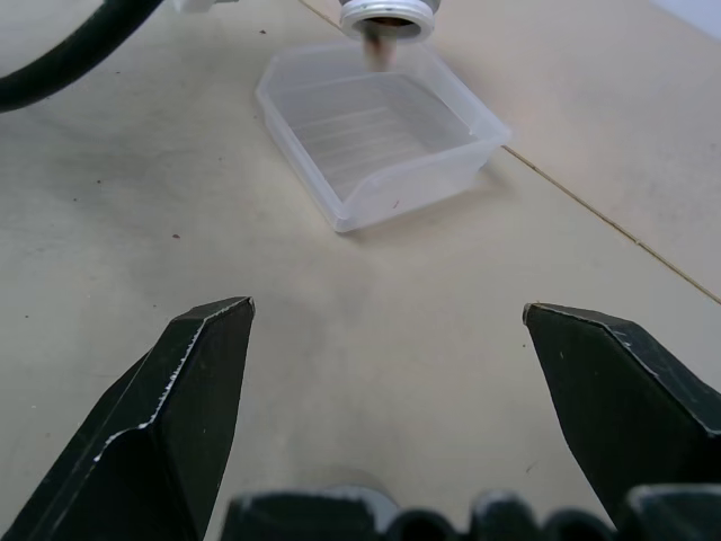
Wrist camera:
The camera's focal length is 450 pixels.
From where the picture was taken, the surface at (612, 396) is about 73 mm away.
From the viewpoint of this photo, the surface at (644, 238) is 287 mm away.
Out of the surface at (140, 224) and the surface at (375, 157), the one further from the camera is the surface at (375, 157).
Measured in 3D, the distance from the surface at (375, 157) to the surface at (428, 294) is 98 mm.
